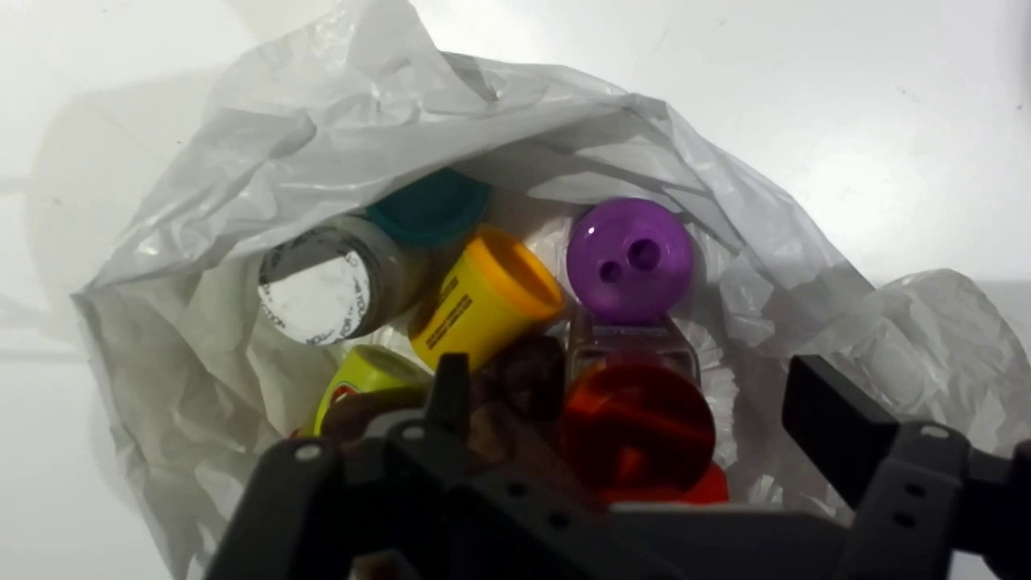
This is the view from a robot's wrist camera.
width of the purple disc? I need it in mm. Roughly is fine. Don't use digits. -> Forty-five millimetres.
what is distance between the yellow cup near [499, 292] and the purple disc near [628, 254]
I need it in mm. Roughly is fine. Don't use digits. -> Fifty-one millimetres.
